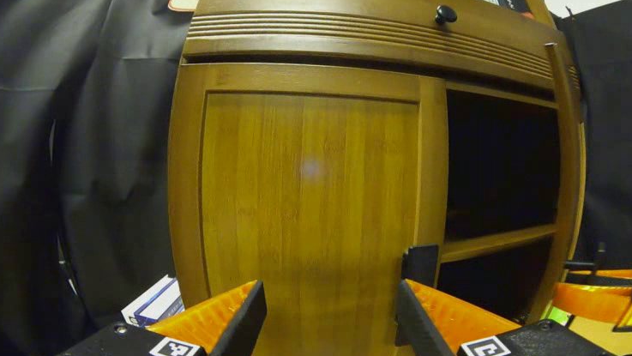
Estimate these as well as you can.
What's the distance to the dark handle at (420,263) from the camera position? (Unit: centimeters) 25.4 cm
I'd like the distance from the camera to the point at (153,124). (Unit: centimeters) 55.9 cm
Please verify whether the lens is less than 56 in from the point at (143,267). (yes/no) yes
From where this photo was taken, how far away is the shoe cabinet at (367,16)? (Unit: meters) 0.251 m
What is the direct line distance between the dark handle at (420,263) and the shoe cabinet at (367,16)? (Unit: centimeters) 30.7 cm
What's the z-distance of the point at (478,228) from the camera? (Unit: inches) 14.1 in
